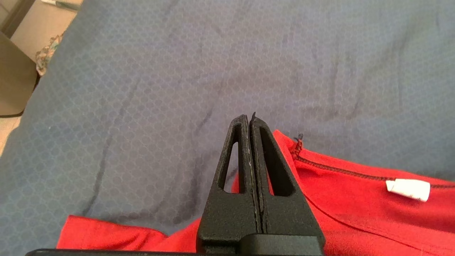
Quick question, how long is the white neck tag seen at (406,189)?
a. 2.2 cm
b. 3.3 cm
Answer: b
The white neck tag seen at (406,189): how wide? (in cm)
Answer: 1.3 cm
